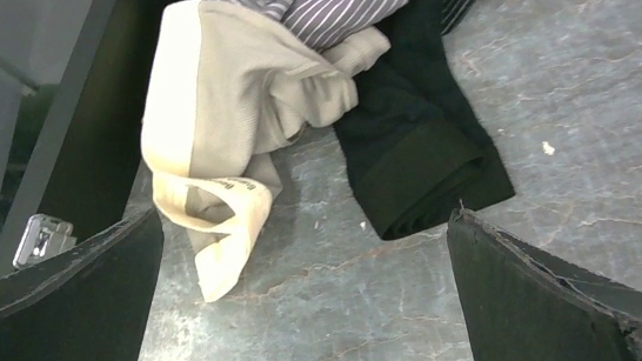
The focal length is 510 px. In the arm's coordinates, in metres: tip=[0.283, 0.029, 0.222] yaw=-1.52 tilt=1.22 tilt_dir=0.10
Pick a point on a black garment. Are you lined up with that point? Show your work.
Black garment: pixel (423, 164)
Where the gripper would land, going straight down: (342, 285)
Error right in the picture ≈ 0.056 m
Error up in the picture ≈ 0.070 m
Picture right, in the arm's axes = (cos(yaw), sin(yaw)) = (cos(-1.52), sin(-1.52)) = (0.051, -0.999)
Picture up, in the arm's axes = (-sin(yaw), cos(yaw)) = (0.999, 0.051)
Move = error right · picture right + error up · picture up = 0.056 · (0.051, -0.999) + 0.070 · (0.999, 0.051) = (0.073, -0.052) m
Target = tip + move = (0.283, 0.029) + (0.073, -0.052) = (0.356, -0.023) m
Distance to move = √(0.073² + (-0.052)²) = 0.090 m
Lined up (within 0.02 m)? 0.090 ≥ 0.02, so no
